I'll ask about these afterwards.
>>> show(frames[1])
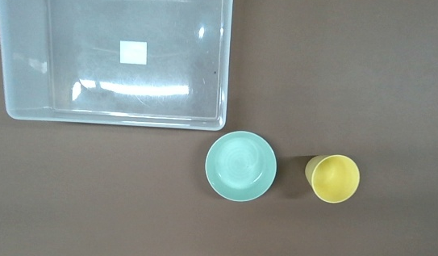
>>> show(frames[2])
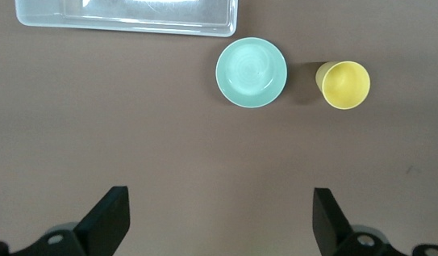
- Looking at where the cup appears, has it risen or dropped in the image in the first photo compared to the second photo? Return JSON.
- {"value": "dropped"}
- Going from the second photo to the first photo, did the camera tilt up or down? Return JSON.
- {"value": "up"}
